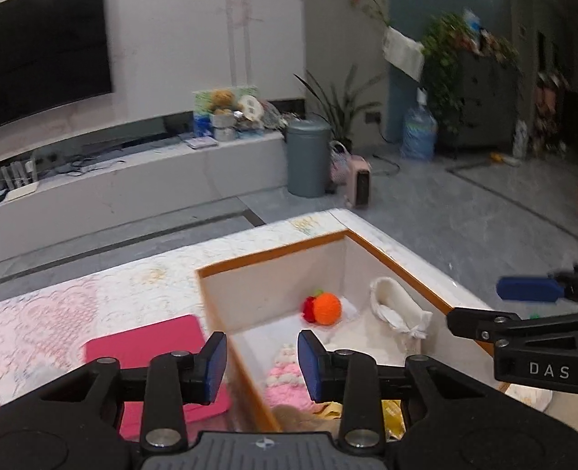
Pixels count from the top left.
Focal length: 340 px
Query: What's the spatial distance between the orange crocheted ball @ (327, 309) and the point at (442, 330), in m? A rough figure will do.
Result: Roughly 0.16 m.
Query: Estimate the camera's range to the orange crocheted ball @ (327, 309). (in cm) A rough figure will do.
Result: Depth: 43 cm.
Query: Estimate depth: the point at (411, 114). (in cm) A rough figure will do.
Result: Close to 245 cm.
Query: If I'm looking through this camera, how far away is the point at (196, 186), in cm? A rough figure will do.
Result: Roughly 173 cm from the viewpoint.
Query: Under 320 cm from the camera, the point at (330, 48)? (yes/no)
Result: yes
